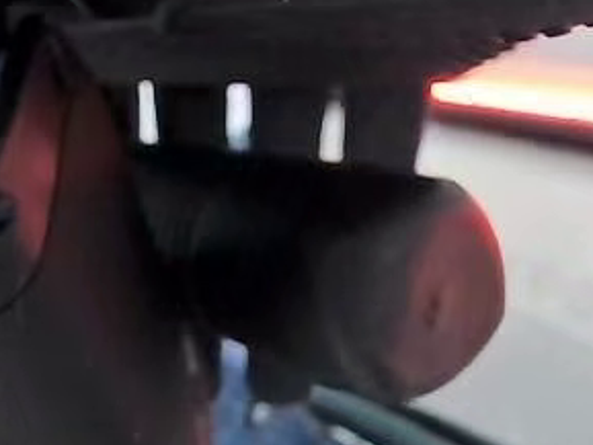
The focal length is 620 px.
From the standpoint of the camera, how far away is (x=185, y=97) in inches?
4.17

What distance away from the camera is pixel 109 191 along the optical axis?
72 mm

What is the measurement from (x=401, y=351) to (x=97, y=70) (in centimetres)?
5.3

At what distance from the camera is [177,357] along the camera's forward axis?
83mm

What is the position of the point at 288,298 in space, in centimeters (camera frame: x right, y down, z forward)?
(-0.1, 1.0, 8.2)

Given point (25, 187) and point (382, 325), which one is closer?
point (25, 187)

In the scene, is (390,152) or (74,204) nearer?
(74,204)

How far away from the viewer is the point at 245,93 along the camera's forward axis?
10.5 centimetres

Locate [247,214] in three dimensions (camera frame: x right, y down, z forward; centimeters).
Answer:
(-0.7, -0.1, 8.8)

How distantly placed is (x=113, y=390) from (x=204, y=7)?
0.143 feet

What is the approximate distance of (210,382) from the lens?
96mm

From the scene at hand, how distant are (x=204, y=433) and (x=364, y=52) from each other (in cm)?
5.9

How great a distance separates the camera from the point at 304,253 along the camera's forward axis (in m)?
0.08

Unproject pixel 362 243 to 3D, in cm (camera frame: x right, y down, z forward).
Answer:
(0.8, 0.3, 8.1)

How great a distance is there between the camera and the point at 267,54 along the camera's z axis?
0.07 metres

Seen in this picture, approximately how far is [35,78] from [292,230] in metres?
0.04

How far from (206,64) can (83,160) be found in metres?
0.02

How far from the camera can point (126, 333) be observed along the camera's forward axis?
2.82 inches

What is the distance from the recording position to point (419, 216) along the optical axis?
84mm
